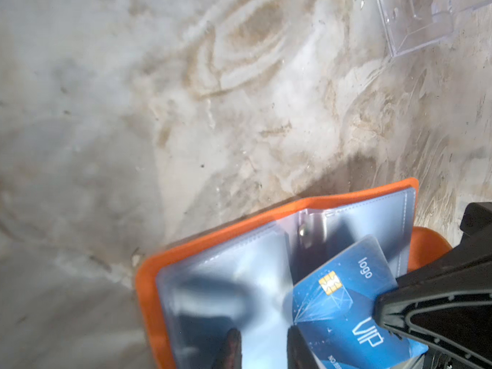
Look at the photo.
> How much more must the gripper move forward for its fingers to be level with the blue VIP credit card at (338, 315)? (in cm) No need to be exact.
Along the gripper's pointing direction, the blue VIP credit card at (338, 315) lies ahead of the fingertips by 2 cm.
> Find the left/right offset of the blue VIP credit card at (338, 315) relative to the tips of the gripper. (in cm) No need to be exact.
The off-center distance of the blue VIP credit card at (338, 315) from the gripper centerline is 4 cm right.
